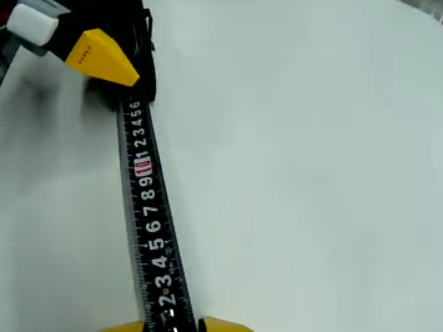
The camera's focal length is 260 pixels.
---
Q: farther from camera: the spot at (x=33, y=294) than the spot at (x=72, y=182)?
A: No.
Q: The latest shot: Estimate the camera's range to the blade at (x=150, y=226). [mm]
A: 133
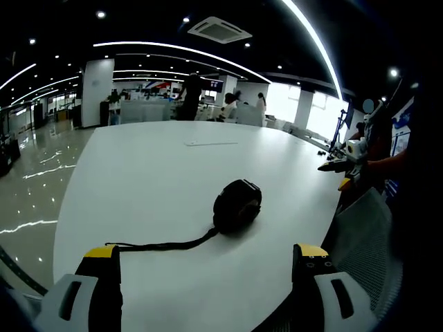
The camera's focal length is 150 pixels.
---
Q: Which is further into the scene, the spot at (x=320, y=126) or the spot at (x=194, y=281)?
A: spot at (x=320, y=126)
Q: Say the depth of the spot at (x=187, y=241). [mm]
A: 215
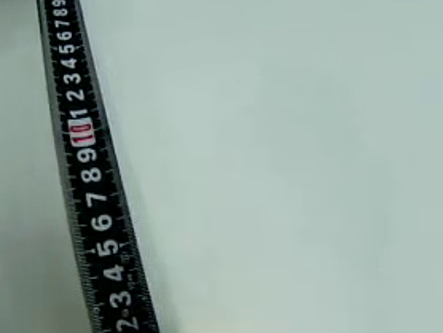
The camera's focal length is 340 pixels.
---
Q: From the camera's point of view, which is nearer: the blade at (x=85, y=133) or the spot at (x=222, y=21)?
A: blade at (x=85, y=133)
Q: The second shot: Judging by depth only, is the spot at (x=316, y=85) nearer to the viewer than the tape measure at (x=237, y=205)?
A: No.
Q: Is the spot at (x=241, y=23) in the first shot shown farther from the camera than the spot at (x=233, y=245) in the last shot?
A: Yes.
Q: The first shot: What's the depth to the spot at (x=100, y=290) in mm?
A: 130
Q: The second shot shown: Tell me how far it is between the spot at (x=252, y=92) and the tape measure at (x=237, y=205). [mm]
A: 7643
